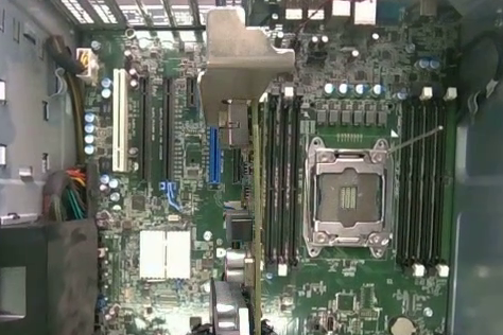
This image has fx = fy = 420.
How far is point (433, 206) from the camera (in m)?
0.359
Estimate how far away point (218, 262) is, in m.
0.368
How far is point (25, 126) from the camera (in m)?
0.279
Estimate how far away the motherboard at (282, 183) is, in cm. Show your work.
Physical span ≈ 30.6 cm
Edge pixels: (99, 183), (452, 183)
Span in the image = 452 - 99 = 353 px
Depth = focal length · physical span / span in the image = 420 · 30.6 / 353 = 36.4 cm
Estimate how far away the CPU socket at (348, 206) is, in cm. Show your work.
Physical span ≈ 8.4 cm
Edge pixels: (348, 148), (348, 246)
Span in the image = 246 - 148 = 98 px
Depth = focal length · physical span / span in the image = 420 · 8.4 / 98 = 36.0 cm
